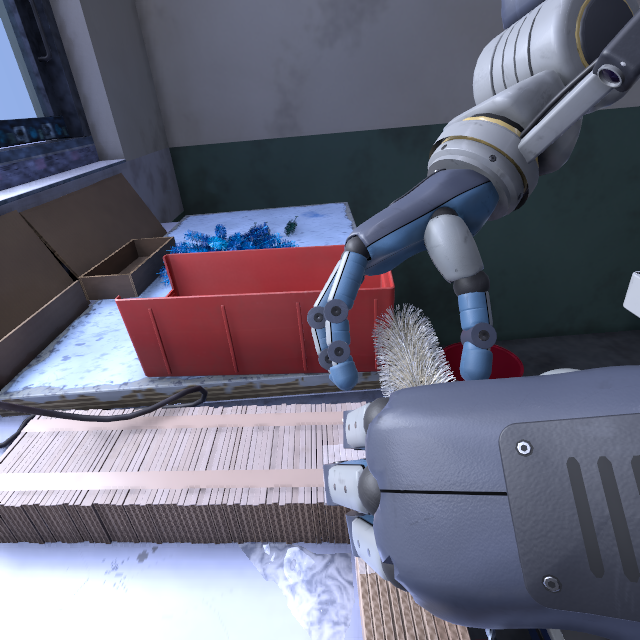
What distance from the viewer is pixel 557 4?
0.22 m

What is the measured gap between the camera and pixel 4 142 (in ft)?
2.79

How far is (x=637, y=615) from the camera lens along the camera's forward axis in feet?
0.23

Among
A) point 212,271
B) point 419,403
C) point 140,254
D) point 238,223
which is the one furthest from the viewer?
point 238,223

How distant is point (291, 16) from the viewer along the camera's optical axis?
1326 millimetres

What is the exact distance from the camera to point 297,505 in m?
0.32

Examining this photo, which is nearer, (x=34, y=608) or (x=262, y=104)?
(x=34, y=608)

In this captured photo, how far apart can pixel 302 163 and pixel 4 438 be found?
131.9cm

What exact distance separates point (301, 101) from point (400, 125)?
0.36 meters

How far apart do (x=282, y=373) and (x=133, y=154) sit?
103.0 centimetres

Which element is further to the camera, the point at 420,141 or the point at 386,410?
the point at 420,141

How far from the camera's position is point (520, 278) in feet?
5.84

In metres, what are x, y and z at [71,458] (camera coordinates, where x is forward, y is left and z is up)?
(0.373, 0.226, -0.126)

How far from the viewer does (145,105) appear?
4.330ft

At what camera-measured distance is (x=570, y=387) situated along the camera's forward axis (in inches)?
3.42

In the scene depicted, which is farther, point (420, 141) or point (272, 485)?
point (420, 141)

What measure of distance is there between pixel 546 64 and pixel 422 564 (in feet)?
0.86

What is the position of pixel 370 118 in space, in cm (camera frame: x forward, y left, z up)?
(147.2, -18.1, 72.2)

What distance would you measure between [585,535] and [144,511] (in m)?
0.33

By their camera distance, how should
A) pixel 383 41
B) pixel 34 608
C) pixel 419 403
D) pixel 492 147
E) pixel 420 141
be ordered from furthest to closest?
1. pixel 420 141
2. pixel 383 41
3. pixel 34 608
4. pixel 492 147
5. pixel 419 403

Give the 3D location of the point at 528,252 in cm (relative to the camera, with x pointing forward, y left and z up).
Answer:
(172.4, -87.5, 28.3)

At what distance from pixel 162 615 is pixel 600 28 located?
463mm

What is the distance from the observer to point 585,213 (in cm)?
165.0
